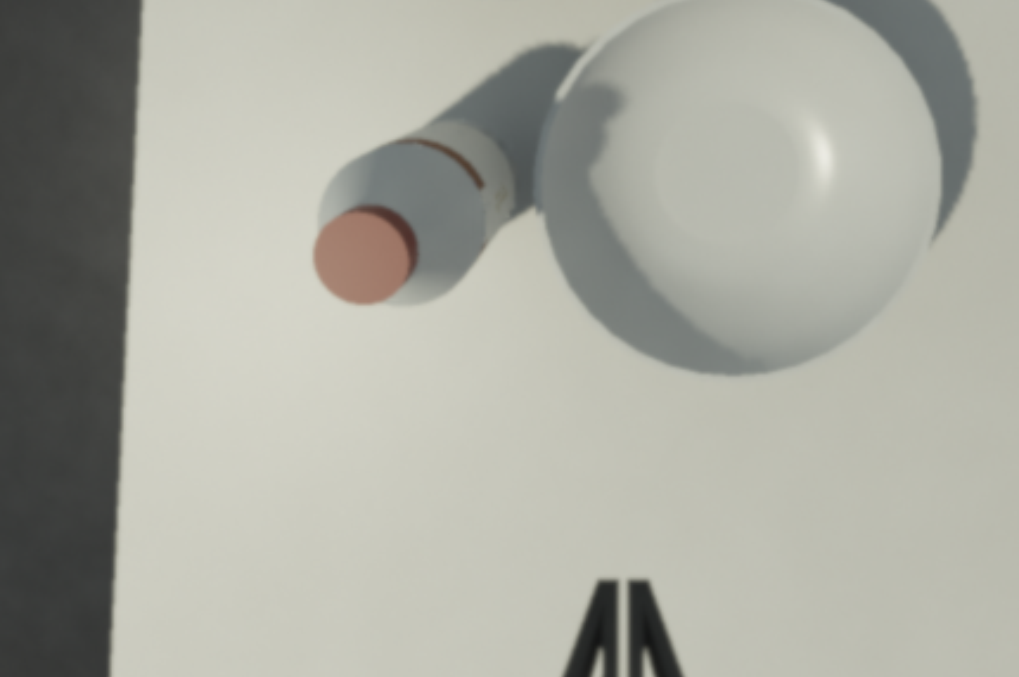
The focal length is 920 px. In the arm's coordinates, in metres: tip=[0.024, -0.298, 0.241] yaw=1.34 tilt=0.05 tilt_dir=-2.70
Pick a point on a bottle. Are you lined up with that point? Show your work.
Bottle: pixel (413, 214)
Going straight down, the gripper lands at: (645, 181)
Offset right in the image ≈ -0.076 m
Offset up in the image ≈ 0.009 m (measured parallel to the ground, though from here the point appears below the landing spot)
Image right, in the arm's axes = (cos(yaw), sin(yaw)) = (cos(1.34), sin(1.34)) = (0.229, 0.973)
Image up, in the arm's axes = (-sin(yaw), cos(yaw)) = (-0.973, 0.229)
Move = offset right * image right + offset up * image up = -0.076 * (0.229, 0.973) + 0.009 * (-0.973, 0.229) = (-0.026, -0.072) m
Goal = tip + move = (0.024, -0.298) + (-0.026, -0.072) = (-0.002, -0.370) m
Length of the move = sqrt((-0.026)^2 + (-0.072)^2) = 0.077 m
Lined up (within 0.02 m)? 0.077 >= 0.02, so no
